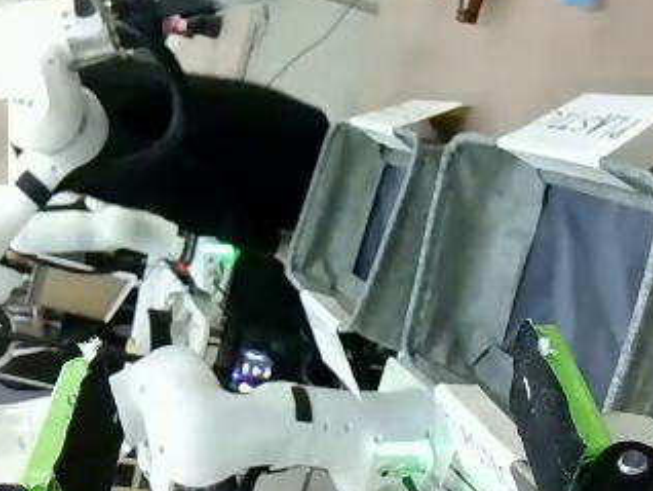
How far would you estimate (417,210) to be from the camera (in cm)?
69.5

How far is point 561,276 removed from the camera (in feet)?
1.899

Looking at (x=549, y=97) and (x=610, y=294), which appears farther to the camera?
(x=549, y=97)

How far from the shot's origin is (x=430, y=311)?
67.2cm

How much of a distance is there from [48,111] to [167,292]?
152.4 cm

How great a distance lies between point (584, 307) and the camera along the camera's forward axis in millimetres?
547

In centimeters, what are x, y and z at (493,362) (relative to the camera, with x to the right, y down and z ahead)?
(14.4, 10.2, 62.7)

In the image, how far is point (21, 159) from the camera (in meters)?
0.812

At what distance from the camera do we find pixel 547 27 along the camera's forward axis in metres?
0.666

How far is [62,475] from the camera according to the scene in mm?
109

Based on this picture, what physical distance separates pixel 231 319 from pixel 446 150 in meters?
1.328

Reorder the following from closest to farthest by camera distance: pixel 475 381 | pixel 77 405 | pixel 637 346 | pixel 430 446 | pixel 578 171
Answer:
pixel 77 405, pixel 637 346, pixel 578 171, pixel 475 381, pixel 430 446

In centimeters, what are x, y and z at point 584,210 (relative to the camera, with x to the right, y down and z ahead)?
(20.5, -2.5, 56.8)

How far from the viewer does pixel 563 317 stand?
569mm

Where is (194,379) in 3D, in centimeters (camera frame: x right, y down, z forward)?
(-15.4, 15.8, 86.0)

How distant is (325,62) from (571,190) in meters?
1.647

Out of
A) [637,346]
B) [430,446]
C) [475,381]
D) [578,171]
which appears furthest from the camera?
[430,446]

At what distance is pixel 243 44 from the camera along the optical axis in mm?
1888

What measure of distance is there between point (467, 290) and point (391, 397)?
12.50 inches

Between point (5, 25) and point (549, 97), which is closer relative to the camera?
point (549, 97)

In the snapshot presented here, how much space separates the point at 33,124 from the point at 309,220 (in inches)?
13.87

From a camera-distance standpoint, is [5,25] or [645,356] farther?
[5,25]

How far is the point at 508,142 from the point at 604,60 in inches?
5.25
